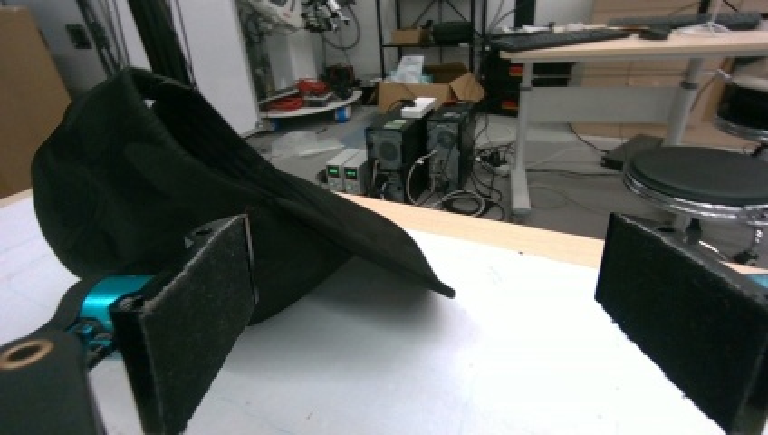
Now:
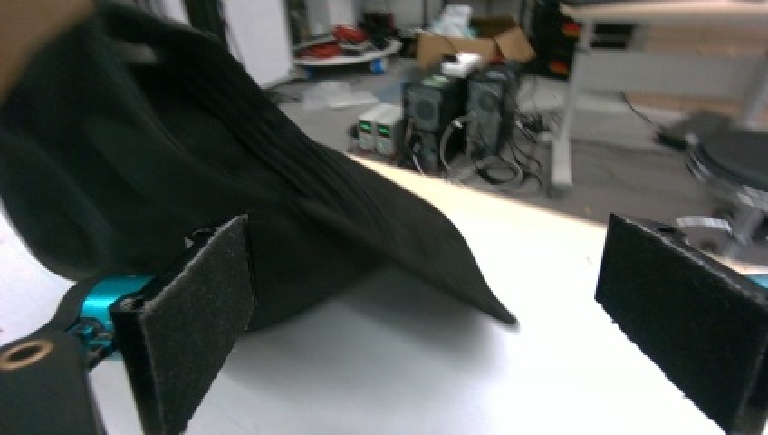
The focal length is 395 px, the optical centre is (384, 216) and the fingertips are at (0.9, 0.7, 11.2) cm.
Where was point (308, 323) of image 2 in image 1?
[289, 321]
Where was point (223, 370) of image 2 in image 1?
[222, 368]
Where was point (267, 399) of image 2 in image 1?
[257, 380]
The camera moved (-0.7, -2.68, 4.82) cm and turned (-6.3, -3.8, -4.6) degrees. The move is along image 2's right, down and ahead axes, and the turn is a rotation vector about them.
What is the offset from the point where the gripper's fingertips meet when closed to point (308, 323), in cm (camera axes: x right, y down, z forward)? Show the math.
Same point in image 1: (289, 321)
Lens distortion: small
Without the rotation = (289, 321) rotated by (6.3, 3.8, 4.6) degrees = (312, 268)
Shift in y = 268 − 323 = -55 px
Pixels from centre = 268 − 216 = 52 px
Depth = (focal length × move down − pixels from centre × move ahead) ÷ shift = (395 × (-2.68) − 52 × 4.82) ÷ (-55) = (-1058.6 − 250.64) ÷ (-55) = -1309.24 ÷ (-55) = 23.8 cm
Right of the camera = (x − centre x) × depth ÷ focal length = (308 − 384) × 23.8 ÷ 395 = -4.6 cm
Down from the camera = (y − centre y) × depth ÷ focal length = (323 − 216) × 23.8 ÷ 395 = 6.4 cm
Offset = (right, down, depth) − fingertips = (-4.6, 6.4, 23.8) − (0.9, 0.7, 11.2) = (-5.5, 5.7, 12.6) cm
Would the fingertips close on that exact spot? no
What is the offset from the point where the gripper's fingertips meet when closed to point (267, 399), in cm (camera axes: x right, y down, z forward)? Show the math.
Same point in image 1: (257, 380)
Lens distortion: small
Without the rotation = (257, 380) rotated by (6.3, 3.8, 4.6) degrees = (279, 320)
Shift in y = 320 − 399 = -79 px
Pixels from centre = 320 − 216 = 104 px
Depth = (focal length × move down − pixels from centre × move ahead) ÷ shift = (395 × (-2.68) − 104 × 4.82) ÷ (-79) = (-1058.6 − 501.28) ÷ (-79) = -1559.88 ÷ (-79) = 19.7 cm
Right of the camera = (x − centre x) × depth ÷ focal length = (267 − 384) × 19.7 ÷ 395 = -5.8 cm
Down from the camera = (y − centre y) × depth ÷ focal length = (399 − 216) × 19.7 ÷ 395 = 9.1 cm
Offset = (right, down, depth) − fingertips = (-5.8, 9.1, 19.7) − (0.9, 0.7, 11.2) = (-6.7, 8.4, 8.5) cm
Would the fingertips close on that exact spot? no
